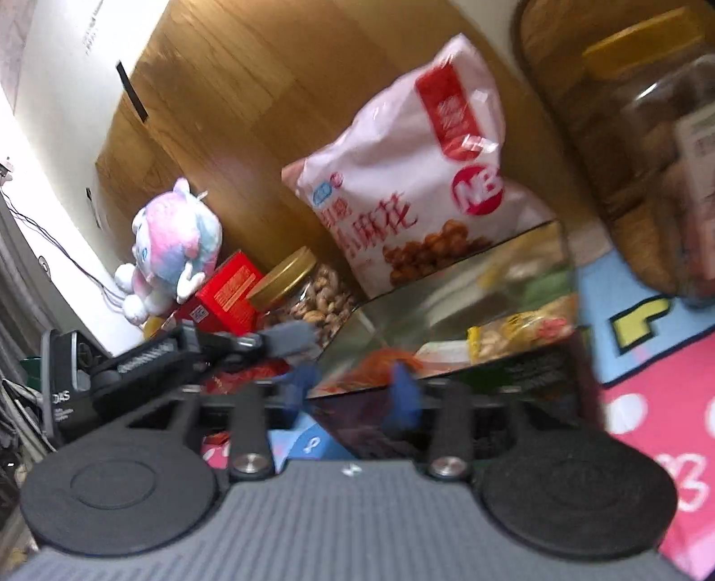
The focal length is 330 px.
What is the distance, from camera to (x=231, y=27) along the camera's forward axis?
0.276m

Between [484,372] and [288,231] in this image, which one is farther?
[288,231]

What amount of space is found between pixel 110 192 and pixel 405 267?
610mm

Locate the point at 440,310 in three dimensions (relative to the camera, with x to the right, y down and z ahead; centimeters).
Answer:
(5.6, 1.3, 22.0)

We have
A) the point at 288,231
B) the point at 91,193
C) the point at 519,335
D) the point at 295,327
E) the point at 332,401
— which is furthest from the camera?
the point at 91,193

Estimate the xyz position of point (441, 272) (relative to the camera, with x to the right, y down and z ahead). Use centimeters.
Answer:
(6.9, -1.5, 26.9)

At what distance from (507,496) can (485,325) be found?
0.446 feet

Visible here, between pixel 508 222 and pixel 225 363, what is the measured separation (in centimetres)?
22.6

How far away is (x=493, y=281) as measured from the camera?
0.664ft

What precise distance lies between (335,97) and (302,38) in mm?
78

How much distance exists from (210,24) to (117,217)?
46.5 centimetres

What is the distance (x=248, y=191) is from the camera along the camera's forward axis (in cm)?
42.1

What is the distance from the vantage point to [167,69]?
331mm

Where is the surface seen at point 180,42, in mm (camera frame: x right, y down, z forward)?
(-229, -322, 300)

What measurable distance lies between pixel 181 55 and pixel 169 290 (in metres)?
0.323

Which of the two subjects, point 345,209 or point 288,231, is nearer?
point 345,209

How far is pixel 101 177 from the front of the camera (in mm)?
507

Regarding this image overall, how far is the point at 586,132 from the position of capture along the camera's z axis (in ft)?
0.747

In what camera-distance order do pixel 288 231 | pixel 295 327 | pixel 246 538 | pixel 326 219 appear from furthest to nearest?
pixel 288 231
pixel 326 219
pixel 295 327
pixel 246 538

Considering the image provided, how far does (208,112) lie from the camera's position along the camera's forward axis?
35.9cm

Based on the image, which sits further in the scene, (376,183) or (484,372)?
(376,183)

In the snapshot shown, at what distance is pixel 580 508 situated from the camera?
37 millimetres

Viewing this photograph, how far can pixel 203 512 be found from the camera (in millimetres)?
41
